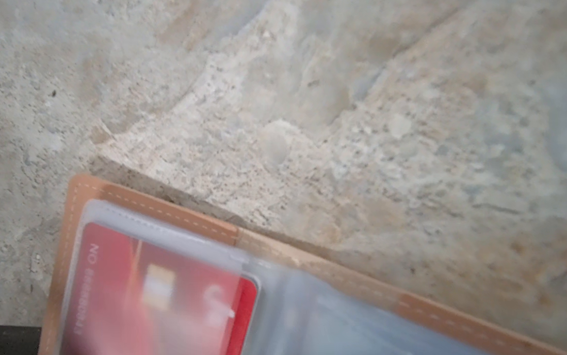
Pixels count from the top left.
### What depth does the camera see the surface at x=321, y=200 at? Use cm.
9.3cm

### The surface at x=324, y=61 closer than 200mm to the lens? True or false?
true

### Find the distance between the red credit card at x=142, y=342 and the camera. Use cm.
9.1cm

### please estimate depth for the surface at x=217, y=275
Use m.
0.090m

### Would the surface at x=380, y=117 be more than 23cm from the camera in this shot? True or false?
false

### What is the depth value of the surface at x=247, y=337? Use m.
0.089m

